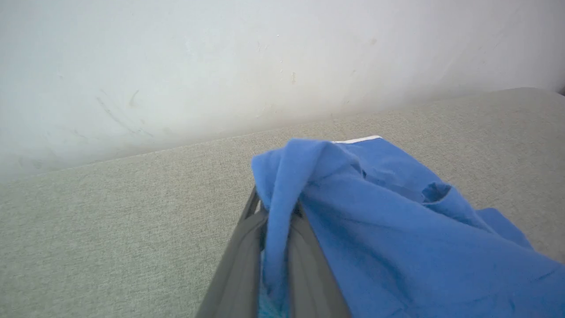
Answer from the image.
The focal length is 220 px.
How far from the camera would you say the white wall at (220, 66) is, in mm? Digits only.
291
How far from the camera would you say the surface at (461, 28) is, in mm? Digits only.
333
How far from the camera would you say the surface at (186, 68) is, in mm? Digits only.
281
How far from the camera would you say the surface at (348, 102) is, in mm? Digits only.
402
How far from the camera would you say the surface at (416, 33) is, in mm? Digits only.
321
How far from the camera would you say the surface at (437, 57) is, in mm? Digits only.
366
